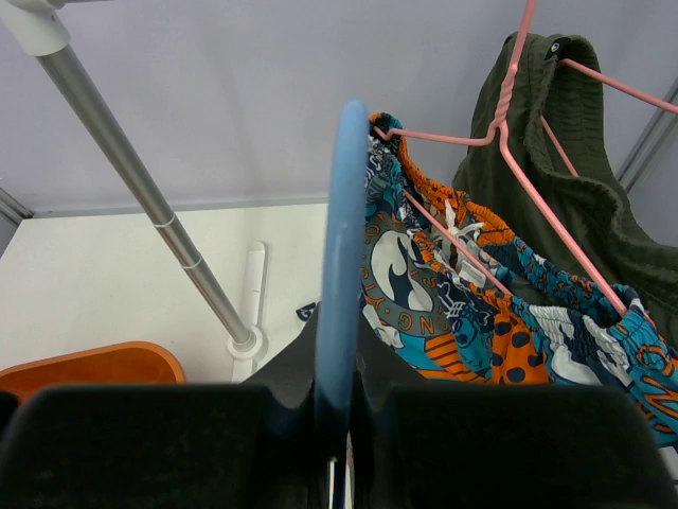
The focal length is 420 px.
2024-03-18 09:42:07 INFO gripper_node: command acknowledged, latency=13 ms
Tell me the distance between the camera and pixel x=228, y=456. Use metres.
approx. 0.037 m

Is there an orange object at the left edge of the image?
Yes, there is.

please estimate depth for the dark green garment at x=561, y=180
Use metres.
approx. 0.310 m

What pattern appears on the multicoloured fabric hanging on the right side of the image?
The fabric bears a busy printed pattern of graphics and lettering, including a round emblem with a flame-like or wave-like shape.

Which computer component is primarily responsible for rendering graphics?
The graphics processing unit (GPU)

What is the distance between the dark green garment at x=561, y=180 and pixel x=128, y=370, measured point to point, in metres?
approx. 0.523 m

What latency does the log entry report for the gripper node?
The log entry reports a latency of 13 ms.

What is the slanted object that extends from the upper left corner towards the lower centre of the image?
A metal pole

